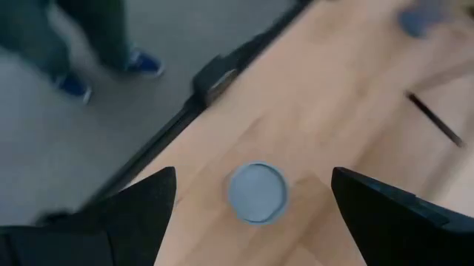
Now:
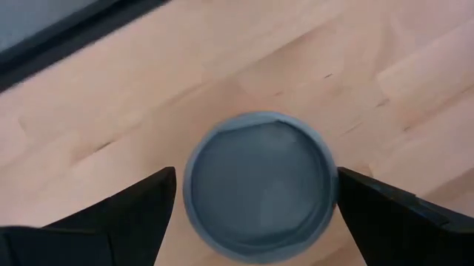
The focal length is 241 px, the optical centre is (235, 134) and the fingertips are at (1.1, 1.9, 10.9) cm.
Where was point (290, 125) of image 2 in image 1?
[262, 165]
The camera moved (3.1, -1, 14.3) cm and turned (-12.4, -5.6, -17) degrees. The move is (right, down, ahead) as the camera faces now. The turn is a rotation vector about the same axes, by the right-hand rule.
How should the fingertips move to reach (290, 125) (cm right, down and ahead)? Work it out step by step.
Same point in image 1: (262, 165)
Lens distortion: small
Corrected for the turn = (262, 165) rotated by (12.4, 5.6, 17) degrees = (283, 124)
Parallax in x = 283 − 290 = -7 px, too small to triangulate
Depth by eye ≈ 11.4 cm
Right of the camera = (x − centre x) × depth ÷ focal length = (290 − 235) × 11.4 ÷ 241 = 2.6 cm
Down from the camera = (y − centre y) × depth ÷ focal length = (125 − 134) × 11.4 ÷ 241 = -0.4 cm
From the fingertips = (right, down, depth) − fingertips = (2.6, -0.4, 11.4) − (1.1, 1.9, 10.9) = (1.5, -2.3, 0.5) cm
Would closing now pinch that exact spot? no
